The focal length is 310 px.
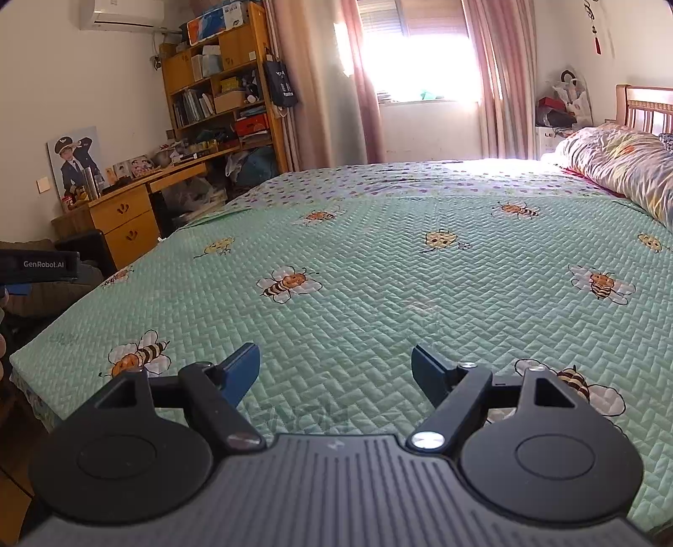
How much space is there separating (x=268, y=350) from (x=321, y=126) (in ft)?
7.264

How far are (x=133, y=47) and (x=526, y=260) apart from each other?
2.909 metres

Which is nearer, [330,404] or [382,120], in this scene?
[330,404]

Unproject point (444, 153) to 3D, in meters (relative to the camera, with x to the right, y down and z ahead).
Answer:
(0.862, -0.984, 2.303)

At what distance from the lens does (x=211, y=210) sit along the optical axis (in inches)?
87.81

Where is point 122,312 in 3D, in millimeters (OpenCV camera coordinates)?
(-463, 79, 558)

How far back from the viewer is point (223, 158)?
2.310 m

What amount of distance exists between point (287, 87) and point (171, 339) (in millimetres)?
2282

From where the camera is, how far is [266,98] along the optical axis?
6.696 ft

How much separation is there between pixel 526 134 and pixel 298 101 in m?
1.797

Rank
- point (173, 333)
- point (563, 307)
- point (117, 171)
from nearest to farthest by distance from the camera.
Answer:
point (563, 307) < point (173, 333) < point (117, 171)

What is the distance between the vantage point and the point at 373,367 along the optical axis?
0.352 m

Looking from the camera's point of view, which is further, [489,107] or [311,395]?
[489,107]

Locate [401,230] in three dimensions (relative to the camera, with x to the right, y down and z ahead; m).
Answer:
(0.150, -0.105, 0.723)

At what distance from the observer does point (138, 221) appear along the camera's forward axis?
1.442 metres

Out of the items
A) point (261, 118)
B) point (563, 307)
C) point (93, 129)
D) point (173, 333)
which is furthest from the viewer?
point (261, 118)

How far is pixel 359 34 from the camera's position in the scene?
191.7 cm

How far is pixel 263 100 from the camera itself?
2.057 m

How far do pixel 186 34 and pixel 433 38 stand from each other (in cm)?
229.2

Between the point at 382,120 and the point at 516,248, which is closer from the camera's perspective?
the point at 516,248

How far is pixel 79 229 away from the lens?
120.6 centimetres

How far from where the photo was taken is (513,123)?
1931mm

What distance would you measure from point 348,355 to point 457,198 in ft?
2.311
